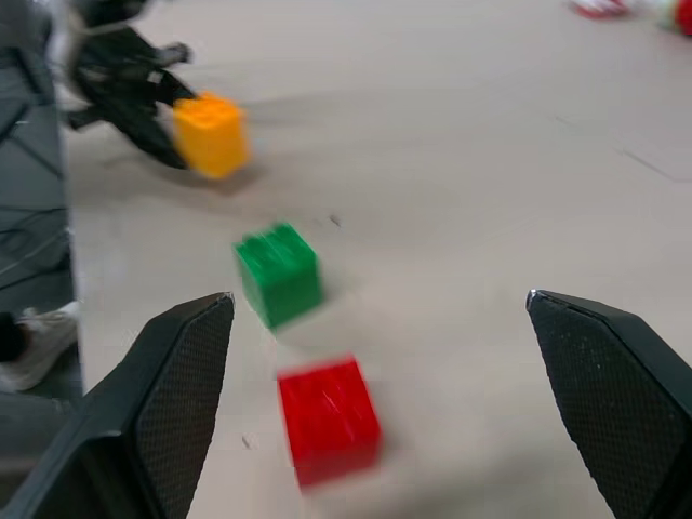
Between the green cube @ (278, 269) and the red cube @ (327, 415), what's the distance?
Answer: About 75 mm.
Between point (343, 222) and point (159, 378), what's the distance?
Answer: About 206 mm.
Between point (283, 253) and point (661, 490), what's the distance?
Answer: About 165 mm.
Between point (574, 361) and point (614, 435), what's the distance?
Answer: About 15 mm.
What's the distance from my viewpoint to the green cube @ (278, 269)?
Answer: About 198 mm.
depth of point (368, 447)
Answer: About 152 mm.
